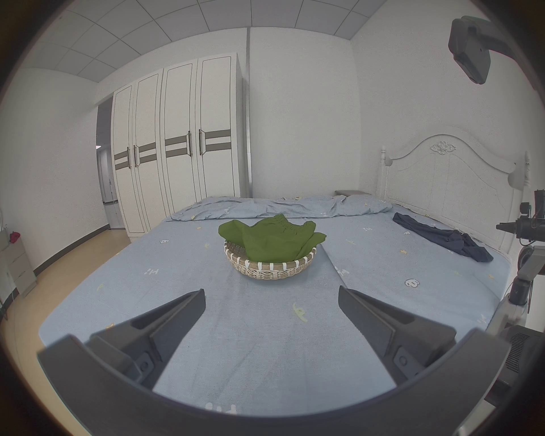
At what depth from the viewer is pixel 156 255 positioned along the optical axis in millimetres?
484

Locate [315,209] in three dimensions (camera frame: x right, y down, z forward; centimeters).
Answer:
(27.6, -5.7, 91.7)

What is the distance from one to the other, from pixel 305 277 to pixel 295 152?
1709 mm

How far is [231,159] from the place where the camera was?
4.173ft

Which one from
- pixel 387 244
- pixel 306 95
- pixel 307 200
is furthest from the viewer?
pixel 306 95

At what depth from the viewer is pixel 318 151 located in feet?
5.80

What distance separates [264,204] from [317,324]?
31.23 inches

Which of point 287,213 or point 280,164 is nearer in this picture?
point 287,213

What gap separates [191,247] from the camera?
1.833 feet

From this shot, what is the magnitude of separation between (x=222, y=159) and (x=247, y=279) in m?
1.20

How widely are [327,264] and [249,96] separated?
2.02 meters

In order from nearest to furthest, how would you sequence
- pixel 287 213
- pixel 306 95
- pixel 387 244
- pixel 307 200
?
pixel 387 244 → pixel 287 213 → pixel 307 200 → pixel 306 95

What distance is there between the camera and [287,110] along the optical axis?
5.197 ft

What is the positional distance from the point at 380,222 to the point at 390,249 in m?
0.34

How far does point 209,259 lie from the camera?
1.563 feet

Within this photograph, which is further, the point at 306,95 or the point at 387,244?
the point at 306,95

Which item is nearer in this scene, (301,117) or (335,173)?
(301,117)

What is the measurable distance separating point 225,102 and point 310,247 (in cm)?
143.8

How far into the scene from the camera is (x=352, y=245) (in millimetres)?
549

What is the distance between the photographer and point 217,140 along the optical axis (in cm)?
120.5

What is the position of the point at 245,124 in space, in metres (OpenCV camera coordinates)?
(-0.334, -1.144, 1.594)

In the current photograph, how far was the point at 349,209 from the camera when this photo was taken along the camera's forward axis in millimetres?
923

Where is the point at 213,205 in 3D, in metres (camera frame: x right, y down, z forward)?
(-0.416, -0.087, 0.986)
